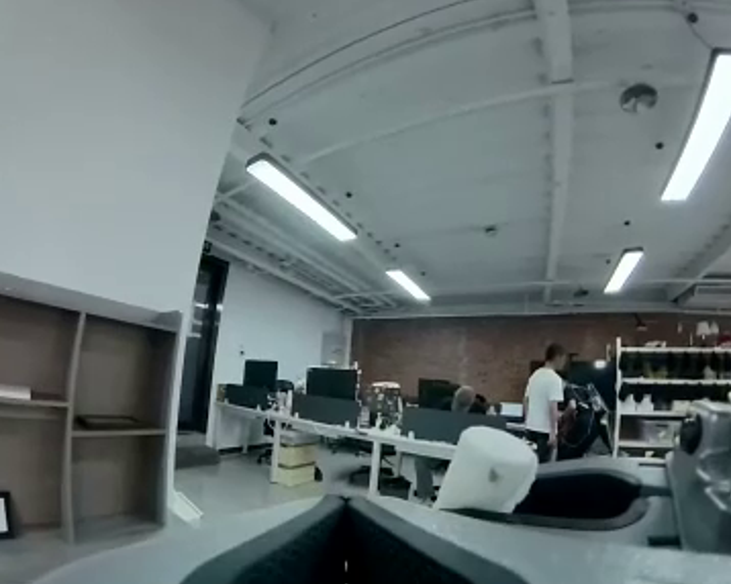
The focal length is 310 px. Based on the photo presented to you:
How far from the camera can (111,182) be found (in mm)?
716

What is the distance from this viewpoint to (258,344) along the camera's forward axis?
4442 millimetres

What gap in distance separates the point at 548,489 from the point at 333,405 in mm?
2827

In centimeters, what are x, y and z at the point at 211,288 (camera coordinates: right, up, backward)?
(-209.5, 9.0, -393.4)

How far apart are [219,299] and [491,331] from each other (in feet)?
14.077

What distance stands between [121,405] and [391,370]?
4.992 m

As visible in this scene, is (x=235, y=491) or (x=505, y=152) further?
(x=235, y=491)

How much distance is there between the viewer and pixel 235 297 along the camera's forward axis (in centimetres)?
419.6

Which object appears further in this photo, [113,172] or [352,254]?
[352,254]

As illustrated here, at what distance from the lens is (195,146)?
3.221ft

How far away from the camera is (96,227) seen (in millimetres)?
675

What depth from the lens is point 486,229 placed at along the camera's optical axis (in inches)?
131.09

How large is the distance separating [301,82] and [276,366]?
2.850 metres

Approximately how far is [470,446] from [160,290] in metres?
0.981

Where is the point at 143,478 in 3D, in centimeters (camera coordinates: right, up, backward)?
(-65.2, -52.8, -66.3)

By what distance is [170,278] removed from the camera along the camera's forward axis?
86.7 cm

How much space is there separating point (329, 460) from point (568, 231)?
4.311 metres

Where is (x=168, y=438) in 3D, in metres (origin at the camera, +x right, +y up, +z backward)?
(-0.533, -0.379, -0.671)

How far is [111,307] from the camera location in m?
0.682

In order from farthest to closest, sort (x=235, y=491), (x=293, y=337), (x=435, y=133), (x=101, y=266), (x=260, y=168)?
(x=293, y=337), (x=235, y=491), (x=435, y=133), (x=260, y=168), (x=101, y=266)

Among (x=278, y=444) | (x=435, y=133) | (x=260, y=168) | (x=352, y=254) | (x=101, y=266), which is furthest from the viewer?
(x=352, y=254)

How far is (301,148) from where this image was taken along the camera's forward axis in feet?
7.796

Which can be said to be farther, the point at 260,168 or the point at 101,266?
the point at 260,168
